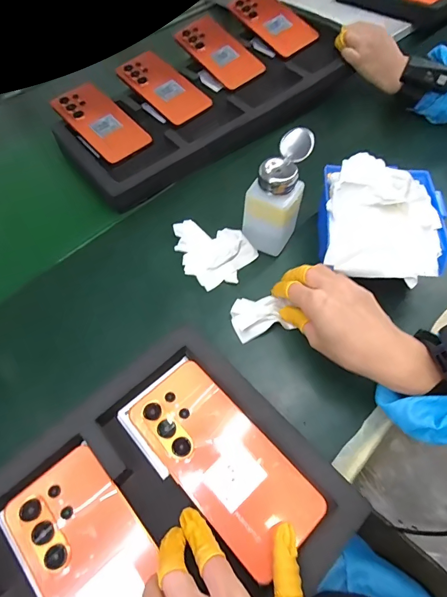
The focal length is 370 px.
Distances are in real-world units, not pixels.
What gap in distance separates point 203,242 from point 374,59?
0.394 metres

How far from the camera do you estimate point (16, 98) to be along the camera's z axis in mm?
660

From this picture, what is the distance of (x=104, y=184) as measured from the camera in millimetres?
472

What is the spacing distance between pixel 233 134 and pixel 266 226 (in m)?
0.180

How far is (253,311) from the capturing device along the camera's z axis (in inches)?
15.27

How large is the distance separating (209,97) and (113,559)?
59.6 cm

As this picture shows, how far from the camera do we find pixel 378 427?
0.341 metres

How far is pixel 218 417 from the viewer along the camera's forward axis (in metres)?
0.326

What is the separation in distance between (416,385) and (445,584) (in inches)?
12.18

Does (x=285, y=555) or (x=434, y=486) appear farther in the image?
(x=434, y=486)

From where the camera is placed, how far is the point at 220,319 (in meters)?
0.395

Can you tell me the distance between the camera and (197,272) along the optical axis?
1.387 feet

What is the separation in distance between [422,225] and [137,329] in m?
0.316

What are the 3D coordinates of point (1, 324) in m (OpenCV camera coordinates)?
(-0.234, 0.028, 0.387)

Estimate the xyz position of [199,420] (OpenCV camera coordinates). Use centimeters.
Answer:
(-2.1, 10.7, 32.4)

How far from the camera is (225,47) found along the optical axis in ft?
1.971

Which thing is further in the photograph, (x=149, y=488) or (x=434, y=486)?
(x=434, y=486)

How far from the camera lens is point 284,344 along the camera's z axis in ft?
1.242

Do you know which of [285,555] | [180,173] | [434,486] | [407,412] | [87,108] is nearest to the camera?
[285,555]

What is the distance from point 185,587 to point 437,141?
2.106ft

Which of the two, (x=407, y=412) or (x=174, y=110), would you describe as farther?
(x=174, y=110)

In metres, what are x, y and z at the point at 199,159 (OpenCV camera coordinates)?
(-0.033, -0.189, 0.500)

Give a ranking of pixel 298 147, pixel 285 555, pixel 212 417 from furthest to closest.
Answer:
pixel 298 147 > pixel 212 417 > pixel 285 555
